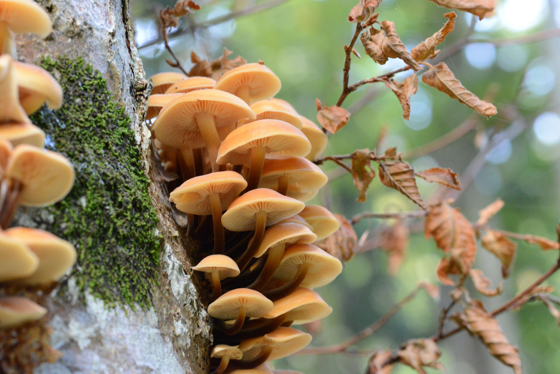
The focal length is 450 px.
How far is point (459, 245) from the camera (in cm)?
27.7
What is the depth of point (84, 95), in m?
0.166
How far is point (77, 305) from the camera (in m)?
0.141
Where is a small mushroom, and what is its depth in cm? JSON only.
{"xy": [200, 120], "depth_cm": 21.7}
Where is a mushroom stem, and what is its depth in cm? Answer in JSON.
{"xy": [217, 223], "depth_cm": 20.7}
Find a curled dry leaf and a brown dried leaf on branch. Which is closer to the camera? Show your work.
Curled dry leaf: pixel (456, 89), depth: about 19.3 cm
Brown dried leaf on branch: pixel (451, 240), depth: about 27.8 cm
Compare the depths: 19.3 < 27.8
Closer to the camera: curled dry leaf
